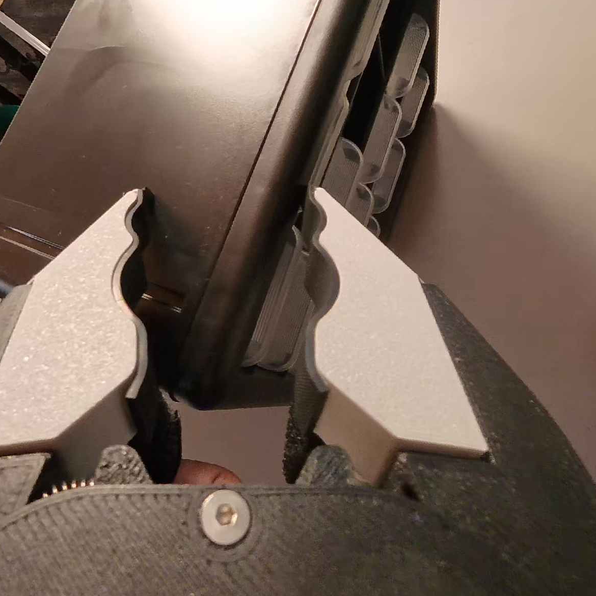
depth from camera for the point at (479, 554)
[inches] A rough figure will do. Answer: 2 in
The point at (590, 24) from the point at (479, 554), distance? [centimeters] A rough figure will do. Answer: 42 cm
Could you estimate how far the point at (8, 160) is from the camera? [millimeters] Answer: 167 mm
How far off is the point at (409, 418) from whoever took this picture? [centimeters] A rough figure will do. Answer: 7 cm
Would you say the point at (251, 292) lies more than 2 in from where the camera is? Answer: yes
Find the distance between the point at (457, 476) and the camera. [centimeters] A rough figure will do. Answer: 7 cm
